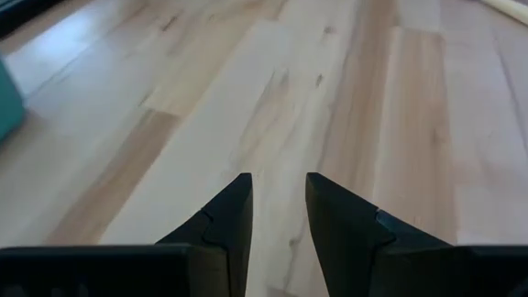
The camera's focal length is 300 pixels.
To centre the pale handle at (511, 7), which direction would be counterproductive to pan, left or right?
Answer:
left
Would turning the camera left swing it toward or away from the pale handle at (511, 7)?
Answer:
away from
